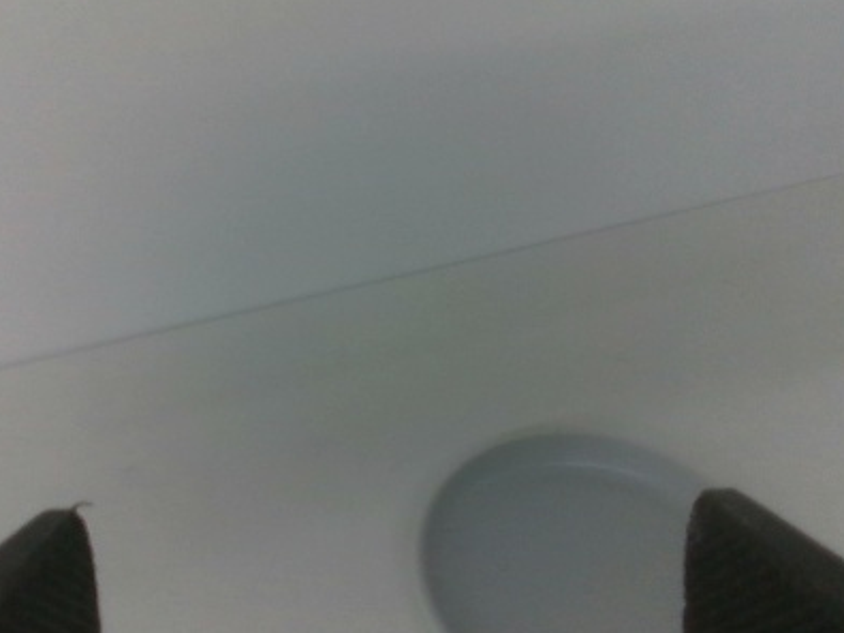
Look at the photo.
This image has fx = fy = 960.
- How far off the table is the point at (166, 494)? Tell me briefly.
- Its height is 0.0 centimeters.
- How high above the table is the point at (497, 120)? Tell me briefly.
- Its height is 10.8 centimeters.
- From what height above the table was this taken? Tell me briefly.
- It's 44.4 centimeters up.
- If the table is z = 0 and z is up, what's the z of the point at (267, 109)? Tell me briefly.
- Its height is 15.2 centimeters.
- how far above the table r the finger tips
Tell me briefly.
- I'd estimate 34.4 centimeters.
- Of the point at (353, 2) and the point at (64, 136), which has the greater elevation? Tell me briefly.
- It's the point at (353, 2).
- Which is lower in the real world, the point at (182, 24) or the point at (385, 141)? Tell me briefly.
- The point at (385, 141) is lower.
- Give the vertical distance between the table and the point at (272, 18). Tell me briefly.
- Its height is 21.0 centimeters.
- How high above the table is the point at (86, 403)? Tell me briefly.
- Its height is 0.0 centimeters.
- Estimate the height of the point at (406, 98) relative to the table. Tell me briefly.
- It's 13.9 centimeters up.
